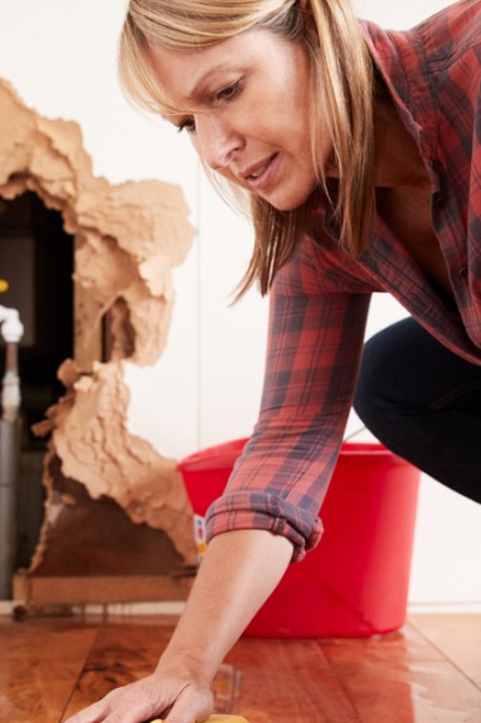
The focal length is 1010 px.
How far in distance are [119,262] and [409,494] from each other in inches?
36.8

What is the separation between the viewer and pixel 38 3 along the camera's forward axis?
252 centimetres

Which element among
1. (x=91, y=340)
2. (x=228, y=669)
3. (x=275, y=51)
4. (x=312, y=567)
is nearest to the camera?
(x=275, y=51)

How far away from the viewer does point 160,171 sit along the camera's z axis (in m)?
2.52

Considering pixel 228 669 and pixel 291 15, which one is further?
pixel 228 669

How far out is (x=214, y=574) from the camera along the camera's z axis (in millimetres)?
1217

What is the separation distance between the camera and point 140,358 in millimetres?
2494

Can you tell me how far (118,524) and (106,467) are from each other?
0.15m

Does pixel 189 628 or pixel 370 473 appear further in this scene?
pixel 370 473

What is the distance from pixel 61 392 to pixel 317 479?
2.18m

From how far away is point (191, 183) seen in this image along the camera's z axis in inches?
99.5

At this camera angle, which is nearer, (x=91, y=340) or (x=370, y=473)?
(x=370, y=473)

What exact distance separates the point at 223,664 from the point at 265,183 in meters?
1.03

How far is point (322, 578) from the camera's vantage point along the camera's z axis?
2143mm

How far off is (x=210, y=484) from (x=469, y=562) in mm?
762

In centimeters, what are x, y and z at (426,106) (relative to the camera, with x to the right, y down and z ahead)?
(20, -27, 112)

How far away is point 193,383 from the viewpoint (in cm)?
249

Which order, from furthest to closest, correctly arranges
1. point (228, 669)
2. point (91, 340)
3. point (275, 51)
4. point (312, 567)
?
point (91, 340) > point (312, 567) > point (228, 669) > point (275, 51)

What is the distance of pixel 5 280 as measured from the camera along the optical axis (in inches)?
123

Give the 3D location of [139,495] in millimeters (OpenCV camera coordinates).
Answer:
(-249, 331, 2468)

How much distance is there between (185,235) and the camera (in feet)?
8.26

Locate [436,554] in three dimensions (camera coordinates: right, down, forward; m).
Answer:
(0.48, 0.48, 2.49)

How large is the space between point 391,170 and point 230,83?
0.24m
